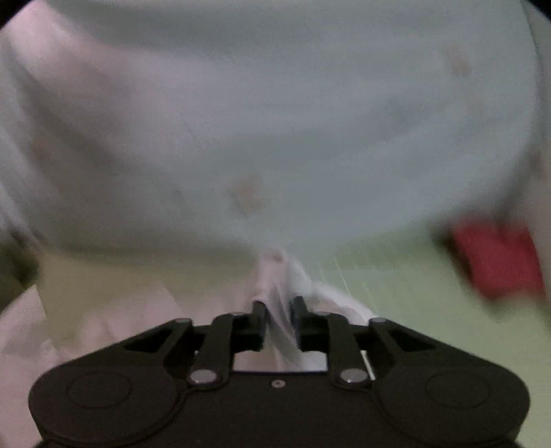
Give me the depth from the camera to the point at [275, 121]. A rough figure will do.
35 cm
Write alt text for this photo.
A black two-fingered gripper reaches toward crumpled pale pink fabric on a light green surface.
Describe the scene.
A black gripper at the bottom of the view is at a bunched-up piece of pale pinkish fabric. Behind it is a pale greenish surface with a large whitish sheet of material across the back. A blurry red object sits at the right.
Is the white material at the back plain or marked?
It has a few faint, blurry tan-pink marks on it.
